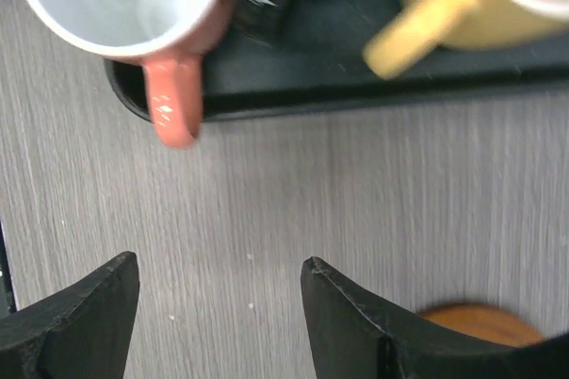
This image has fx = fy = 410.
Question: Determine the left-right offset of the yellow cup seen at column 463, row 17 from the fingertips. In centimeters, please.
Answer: Right: 9.0 centimeters

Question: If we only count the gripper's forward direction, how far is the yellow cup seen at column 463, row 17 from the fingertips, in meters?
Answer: 0.069 meters

